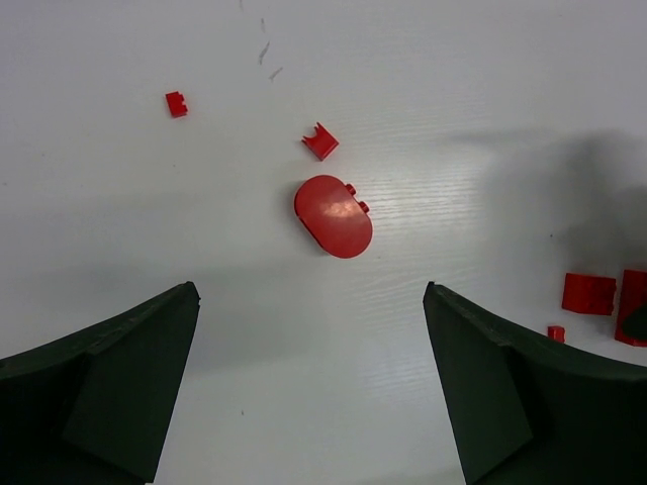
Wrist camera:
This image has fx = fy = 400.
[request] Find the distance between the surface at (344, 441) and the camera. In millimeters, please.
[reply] Close to 319mm.
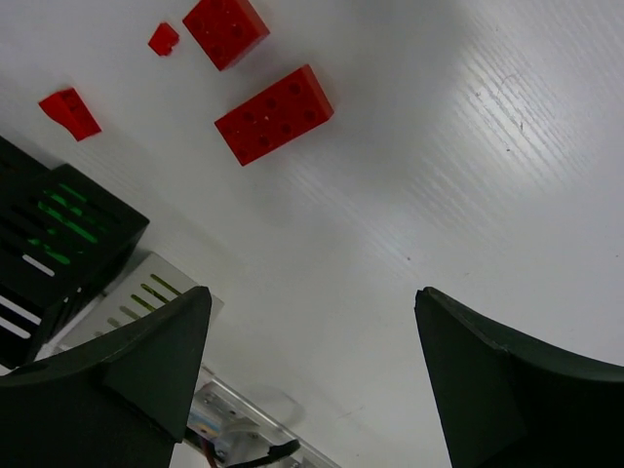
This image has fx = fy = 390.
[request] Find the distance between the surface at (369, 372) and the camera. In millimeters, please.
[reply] Close to 336mm.
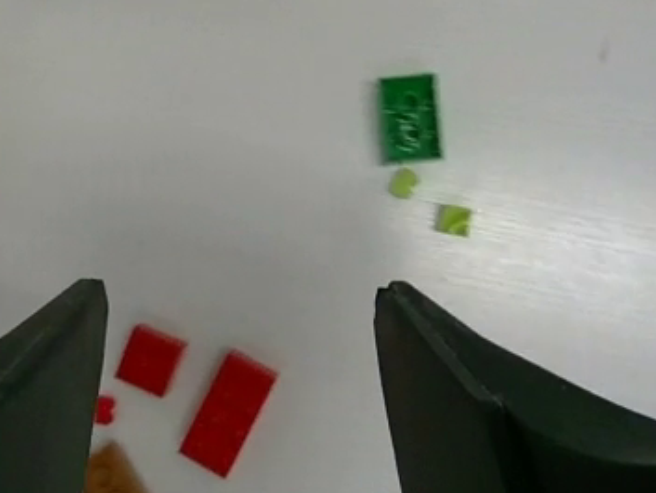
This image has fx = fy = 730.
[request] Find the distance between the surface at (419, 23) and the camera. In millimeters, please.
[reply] Close to 418mm.
